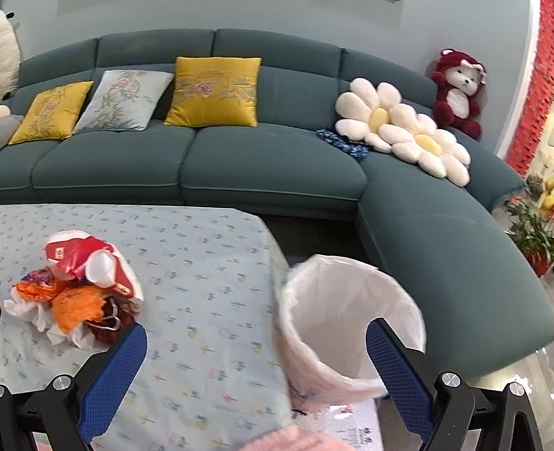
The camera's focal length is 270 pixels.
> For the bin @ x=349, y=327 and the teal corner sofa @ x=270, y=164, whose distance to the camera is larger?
Looks like the teal corner sofa.
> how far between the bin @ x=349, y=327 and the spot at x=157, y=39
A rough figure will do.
The distance is about 162cm.
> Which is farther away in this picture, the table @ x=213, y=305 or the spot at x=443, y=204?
The spot at x=443, y=204 is further.
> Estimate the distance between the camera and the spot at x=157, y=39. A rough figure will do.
It's roughly 115cm from the lens.
